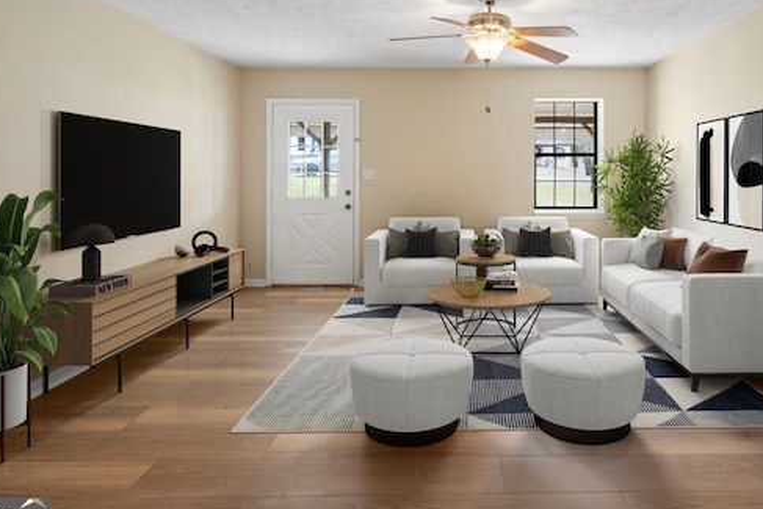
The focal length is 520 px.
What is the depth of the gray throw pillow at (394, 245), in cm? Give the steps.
Edge pixels: (394, 228), (392, 258)
Actual size ≈ 33.2 cm
Size in the image = √((394 − 392)² + (258 − 228)²) = 30 px
Depth = focal length × actual size ÷ size in the image = 520 × 33.2 ÷ 30 = 575.5 cm
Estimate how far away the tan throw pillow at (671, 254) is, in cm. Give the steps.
Edge pixels: (674, 237), (674, 270)
Actual size ≈ 30.4 cm
Size in the image = 270 − 237 = 33 px
Depth = focal length × actual size ÷ size in the image = 520 × 30.4 ÷ 33 = 479.0 cm
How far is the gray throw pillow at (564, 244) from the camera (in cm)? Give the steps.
Edge pixels: (568, 228), (568, 258)
Actual size ≈ 32.1 cm
Size in the image = 258 − 228 = 30 px
Depth = focal length × actual size ÷ size in the image = 520 × 32.1 ÷ 30 = 556.4 cm
